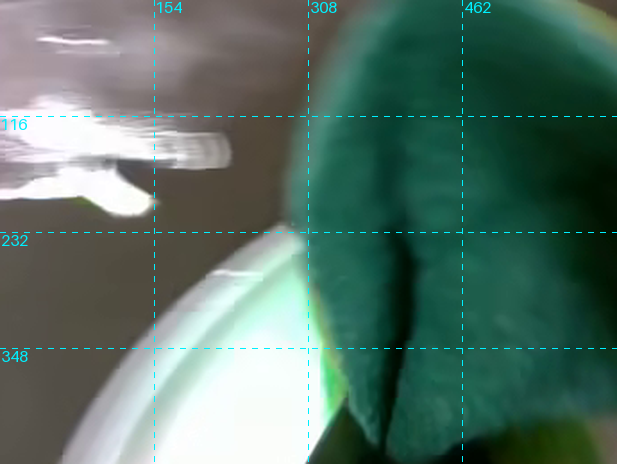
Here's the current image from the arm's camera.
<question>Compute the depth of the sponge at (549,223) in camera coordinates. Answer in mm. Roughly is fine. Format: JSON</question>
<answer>{"result_mm": 99}</answer>
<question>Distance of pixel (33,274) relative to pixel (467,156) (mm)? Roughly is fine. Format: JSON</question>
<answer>{"result_mm": 83}</answer>
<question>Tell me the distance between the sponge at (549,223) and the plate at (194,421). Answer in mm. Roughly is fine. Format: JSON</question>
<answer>{"result_mm": 76}</answer>
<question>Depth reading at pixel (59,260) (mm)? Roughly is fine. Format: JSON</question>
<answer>{"result_mm": 117}</answer>
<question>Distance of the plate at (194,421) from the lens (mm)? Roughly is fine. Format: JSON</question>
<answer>{"result_mm": 115}</answer>
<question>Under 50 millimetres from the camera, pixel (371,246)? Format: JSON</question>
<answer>{"result": false}</answer>
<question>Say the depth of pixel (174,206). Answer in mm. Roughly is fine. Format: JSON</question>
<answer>{"result_mm": 113}</answer>
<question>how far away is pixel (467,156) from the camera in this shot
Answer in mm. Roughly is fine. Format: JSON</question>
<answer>{"result_mm": 99}</answer>
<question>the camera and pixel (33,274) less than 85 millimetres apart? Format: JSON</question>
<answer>{"result": false}</answer>
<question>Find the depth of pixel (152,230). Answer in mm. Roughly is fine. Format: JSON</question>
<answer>{"result_mm": 114}</answer>
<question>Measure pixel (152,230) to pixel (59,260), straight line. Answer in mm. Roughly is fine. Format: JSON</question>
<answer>{"result_mm": 18}</answer>
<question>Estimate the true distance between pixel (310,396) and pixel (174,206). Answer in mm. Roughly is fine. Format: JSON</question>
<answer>{"result_mm": 43}</answer>
